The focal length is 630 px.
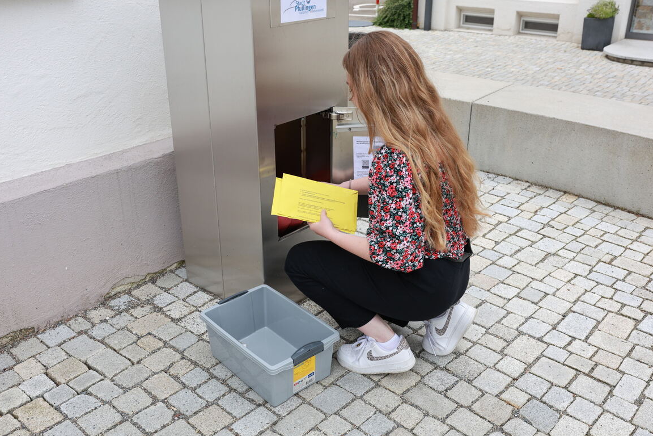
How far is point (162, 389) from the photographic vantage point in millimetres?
2954

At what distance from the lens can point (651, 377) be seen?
3.05 m

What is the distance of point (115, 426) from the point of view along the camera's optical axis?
2.74m

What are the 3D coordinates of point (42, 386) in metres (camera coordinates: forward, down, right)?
(2.98, 0.80, -1.35)

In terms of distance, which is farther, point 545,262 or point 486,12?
point 486,12

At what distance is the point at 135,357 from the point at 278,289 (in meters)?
0.82

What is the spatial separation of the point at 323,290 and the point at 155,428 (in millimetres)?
961

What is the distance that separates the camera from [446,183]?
2644 mm

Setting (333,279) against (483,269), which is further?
(483,269)

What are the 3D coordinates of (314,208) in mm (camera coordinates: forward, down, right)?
(2906, -43, -54)

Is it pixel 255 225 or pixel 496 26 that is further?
pixel 496 26

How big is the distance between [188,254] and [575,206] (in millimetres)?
2951

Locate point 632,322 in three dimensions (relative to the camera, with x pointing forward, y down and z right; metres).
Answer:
(3.48, 0.58, 1.69)

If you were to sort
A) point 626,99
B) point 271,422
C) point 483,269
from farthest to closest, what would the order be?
point 626,99 > point 483,269 > point 271,422

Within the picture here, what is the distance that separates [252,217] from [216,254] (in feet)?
1.57

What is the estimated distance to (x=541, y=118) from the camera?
4.94 metres

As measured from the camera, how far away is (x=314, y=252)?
2995 millimetres

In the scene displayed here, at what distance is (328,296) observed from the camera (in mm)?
3002

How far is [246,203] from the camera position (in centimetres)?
322

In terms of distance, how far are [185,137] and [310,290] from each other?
3.64 ft

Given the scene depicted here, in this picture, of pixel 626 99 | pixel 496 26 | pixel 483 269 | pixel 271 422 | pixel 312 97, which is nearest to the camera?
pixel 271 422

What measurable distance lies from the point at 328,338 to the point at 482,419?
77 centimetres

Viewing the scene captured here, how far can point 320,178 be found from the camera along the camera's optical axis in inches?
147
